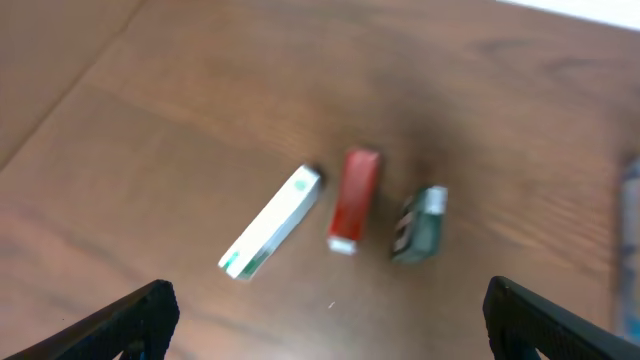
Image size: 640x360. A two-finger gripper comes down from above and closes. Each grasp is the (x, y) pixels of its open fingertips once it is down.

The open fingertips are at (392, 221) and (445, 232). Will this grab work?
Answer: Yes

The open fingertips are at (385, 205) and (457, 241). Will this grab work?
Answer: Yes

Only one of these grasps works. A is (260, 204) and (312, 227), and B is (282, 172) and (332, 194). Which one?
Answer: A

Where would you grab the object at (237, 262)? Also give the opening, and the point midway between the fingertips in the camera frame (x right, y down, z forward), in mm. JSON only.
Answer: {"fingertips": [[257, 211], [297, 241]], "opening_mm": 56, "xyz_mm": [-48, 48, 343]}

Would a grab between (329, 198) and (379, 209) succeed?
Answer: Yes

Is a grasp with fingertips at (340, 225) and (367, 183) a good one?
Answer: No

